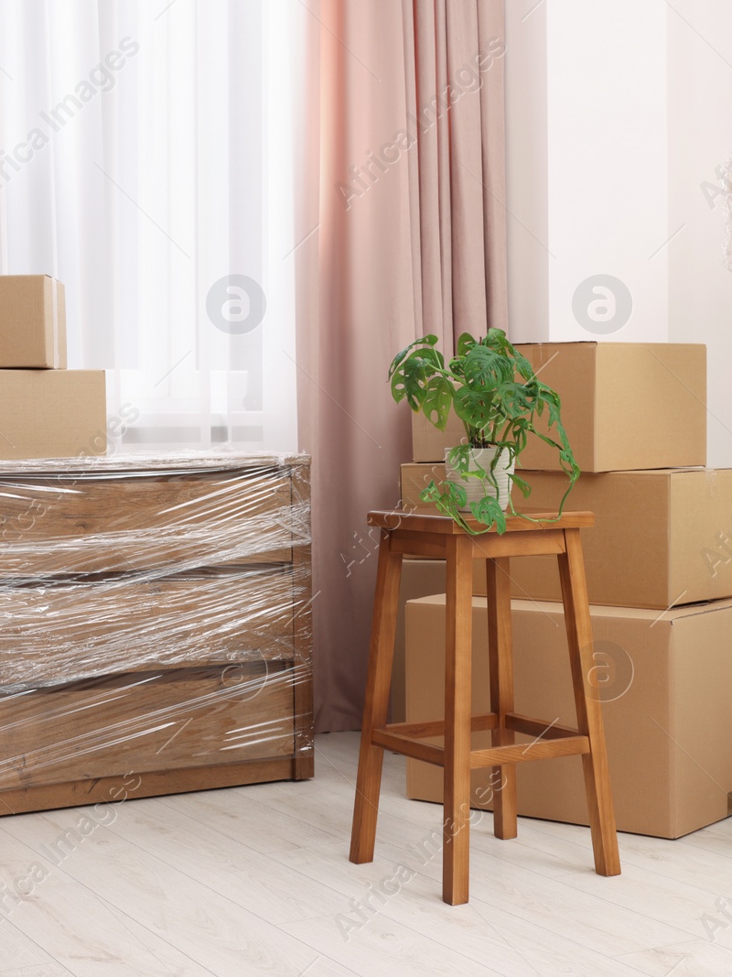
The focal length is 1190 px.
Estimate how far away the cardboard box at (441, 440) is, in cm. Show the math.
Edges: (411, 434), (465, 434)
Real size ≈ 12.4 cm
Size in pixels = 465 - 411 = 54 px
Depth = focal length · real size / size in pixels = 1190 · 12.4 / 54 = 273.3 cm
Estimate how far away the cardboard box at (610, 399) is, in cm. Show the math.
Edges: (515, 346), (705, 347)
Real size ≈ 36.0 cm
Size in pixels = √((705 - 515)² + (347 - 346)²) = 190 px
Depth = focal length · real size / size in pixels = 1190 · 36.0 / 190 = 225.5 cm
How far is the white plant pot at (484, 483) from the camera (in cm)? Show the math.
Edges: (445, 470), (515, 470)
Real size ≈ 11.1 cm
Size in pixels = 515 - 445 = 70 px
Depth = focal length · real size / size in pixels = 1190 · 11.1 / 70 = 188.7 cm
